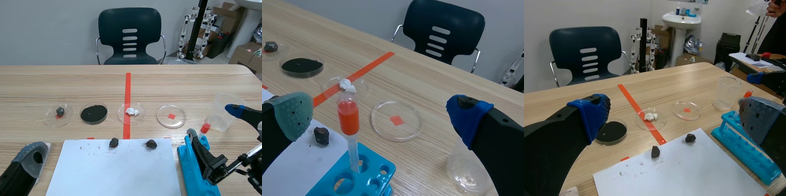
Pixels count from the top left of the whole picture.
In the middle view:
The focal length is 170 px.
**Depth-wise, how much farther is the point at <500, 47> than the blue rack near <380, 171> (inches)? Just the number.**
47.4

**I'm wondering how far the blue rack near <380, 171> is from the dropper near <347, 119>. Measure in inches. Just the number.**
3.3

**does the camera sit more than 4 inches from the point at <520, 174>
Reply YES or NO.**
NO.

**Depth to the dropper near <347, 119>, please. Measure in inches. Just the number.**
3.9

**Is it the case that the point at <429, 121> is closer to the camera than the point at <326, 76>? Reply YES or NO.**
YES.

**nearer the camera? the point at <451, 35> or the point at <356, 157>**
point at <356, 157>

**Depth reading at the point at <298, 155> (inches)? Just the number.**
9.0

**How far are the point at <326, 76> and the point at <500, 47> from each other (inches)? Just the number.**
58.1

